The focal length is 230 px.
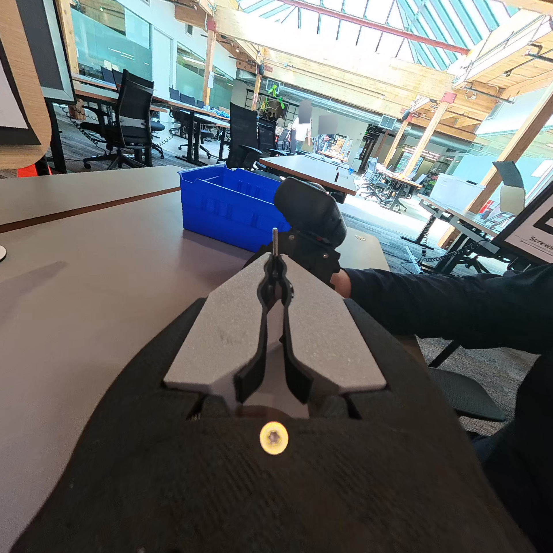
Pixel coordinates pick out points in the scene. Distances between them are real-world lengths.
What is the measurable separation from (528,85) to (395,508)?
728.4 cm

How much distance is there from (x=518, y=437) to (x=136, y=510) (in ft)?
1.383

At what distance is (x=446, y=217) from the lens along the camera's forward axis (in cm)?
270.4

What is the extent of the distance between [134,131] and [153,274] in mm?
3028

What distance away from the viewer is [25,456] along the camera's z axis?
142 mm

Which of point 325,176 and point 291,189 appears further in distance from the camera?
point 325,176

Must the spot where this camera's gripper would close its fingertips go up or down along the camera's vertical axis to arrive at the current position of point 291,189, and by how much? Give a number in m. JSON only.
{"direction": "up", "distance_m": 0.047}

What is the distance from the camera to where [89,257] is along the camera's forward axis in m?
0.305

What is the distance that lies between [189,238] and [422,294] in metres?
0.387

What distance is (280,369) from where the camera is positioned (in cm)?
24.5

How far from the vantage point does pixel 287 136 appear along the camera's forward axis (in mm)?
4373

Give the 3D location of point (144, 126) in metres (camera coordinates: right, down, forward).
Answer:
(-1.498, -1.711, 2.638)

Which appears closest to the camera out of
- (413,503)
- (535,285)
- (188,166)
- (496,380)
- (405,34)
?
(413,503)

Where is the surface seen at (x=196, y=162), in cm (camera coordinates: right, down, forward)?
(-142.6, -203.8, 414.0)

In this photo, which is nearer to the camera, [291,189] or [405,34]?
[291,189]

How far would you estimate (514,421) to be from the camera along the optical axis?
0.294 m

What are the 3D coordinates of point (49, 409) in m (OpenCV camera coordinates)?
(-0.160, 0.094, 0.164)

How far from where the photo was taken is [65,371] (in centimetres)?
18.7

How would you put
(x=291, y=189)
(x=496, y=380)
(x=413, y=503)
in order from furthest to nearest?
1. (x=496, y=380)
2. (x=291, y=189)
3. (x=413, y=503)

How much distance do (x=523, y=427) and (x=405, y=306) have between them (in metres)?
0.185

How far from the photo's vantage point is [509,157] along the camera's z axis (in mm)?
3093

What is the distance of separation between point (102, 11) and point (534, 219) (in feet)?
25.336

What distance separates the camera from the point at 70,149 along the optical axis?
114.85 inches

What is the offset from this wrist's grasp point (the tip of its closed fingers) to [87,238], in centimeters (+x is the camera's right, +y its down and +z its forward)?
(-27.6, -4.0, 18.6)

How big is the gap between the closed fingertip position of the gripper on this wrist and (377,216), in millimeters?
5053

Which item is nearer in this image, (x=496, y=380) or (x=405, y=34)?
(x=496, y=380)

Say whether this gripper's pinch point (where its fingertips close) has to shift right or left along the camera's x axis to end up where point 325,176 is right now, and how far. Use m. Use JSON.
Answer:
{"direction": "right", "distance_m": 0.398}
